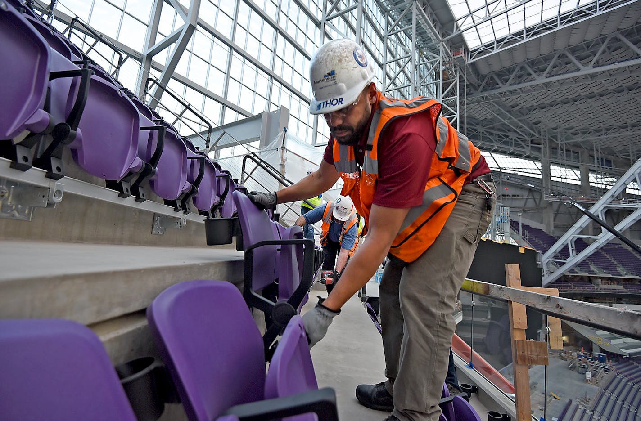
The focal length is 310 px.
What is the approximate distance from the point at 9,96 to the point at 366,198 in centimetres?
140

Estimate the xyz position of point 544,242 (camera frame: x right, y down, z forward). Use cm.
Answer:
(1546, 222, 2155)

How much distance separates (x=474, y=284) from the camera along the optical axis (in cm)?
289

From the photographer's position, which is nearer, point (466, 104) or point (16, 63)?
point (16, 63)

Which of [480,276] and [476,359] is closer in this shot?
[476,359]

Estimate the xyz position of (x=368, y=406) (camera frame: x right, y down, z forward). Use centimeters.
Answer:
(23, 94, 149)

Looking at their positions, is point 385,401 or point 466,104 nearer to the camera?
point 385,401

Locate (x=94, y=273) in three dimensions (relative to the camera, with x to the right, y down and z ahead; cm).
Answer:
(-44, 12, 60)

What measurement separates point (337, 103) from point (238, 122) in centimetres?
707

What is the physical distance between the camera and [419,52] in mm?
16594

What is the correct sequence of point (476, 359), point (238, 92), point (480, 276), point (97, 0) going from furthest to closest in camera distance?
point (238, 92), point (480, 276), point (97, 0), point (476, 359)

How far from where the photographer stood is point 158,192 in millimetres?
2135

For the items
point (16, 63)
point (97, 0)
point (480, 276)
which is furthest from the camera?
point (480, 276)

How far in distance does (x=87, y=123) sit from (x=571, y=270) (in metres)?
20.8

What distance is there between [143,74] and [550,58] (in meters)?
19.4

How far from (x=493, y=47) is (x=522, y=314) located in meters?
18.0

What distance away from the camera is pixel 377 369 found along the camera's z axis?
1.96m

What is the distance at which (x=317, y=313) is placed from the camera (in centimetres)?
104

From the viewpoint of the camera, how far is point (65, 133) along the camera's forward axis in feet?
4.47

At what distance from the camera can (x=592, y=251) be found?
14.4 m

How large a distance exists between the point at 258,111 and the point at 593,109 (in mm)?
20781

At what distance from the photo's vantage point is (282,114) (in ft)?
24.0

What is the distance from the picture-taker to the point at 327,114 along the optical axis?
3.97 feet
